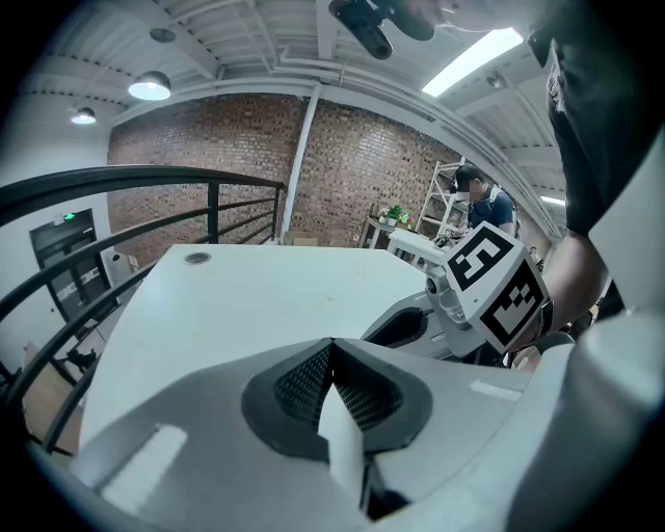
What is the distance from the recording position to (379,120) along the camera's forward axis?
1805 millimetres

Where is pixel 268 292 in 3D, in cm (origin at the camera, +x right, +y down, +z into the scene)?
(-11.7, 5.1, 26.6)

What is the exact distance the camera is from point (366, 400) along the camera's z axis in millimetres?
68

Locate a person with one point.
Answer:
(480, 203)

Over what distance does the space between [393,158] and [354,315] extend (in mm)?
2623

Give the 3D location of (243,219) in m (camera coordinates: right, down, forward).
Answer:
(-1.474, -0.720, 2.308)

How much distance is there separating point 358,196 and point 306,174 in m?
0.866

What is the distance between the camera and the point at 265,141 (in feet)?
6.056

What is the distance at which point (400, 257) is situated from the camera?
2686 mm

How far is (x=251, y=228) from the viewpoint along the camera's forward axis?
2388 mm

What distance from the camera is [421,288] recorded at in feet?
1.411

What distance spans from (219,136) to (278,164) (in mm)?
1125

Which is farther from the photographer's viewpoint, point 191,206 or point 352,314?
point 191,206

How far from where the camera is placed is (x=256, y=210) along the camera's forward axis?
2.278m

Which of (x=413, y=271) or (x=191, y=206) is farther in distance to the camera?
(x=191, y=206)

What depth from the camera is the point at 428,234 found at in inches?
100.34

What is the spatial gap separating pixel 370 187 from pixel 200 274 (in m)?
2.461

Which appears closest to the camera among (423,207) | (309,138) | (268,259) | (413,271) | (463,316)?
(463,316)
